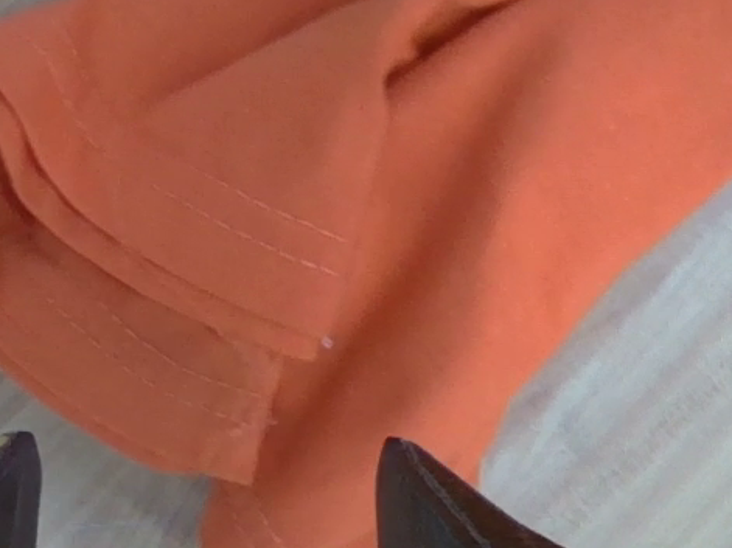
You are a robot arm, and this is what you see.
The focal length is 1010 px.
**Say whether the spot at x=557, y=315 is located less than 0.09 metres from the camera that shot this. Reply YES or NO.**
NO

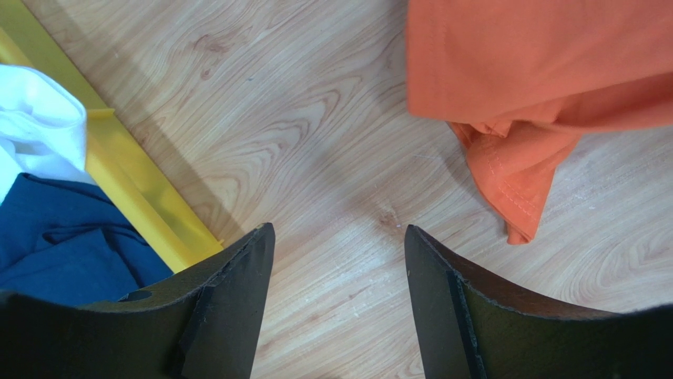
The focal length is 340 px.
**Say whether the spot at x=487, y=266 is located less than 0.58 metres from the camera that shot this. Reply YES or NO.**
YES

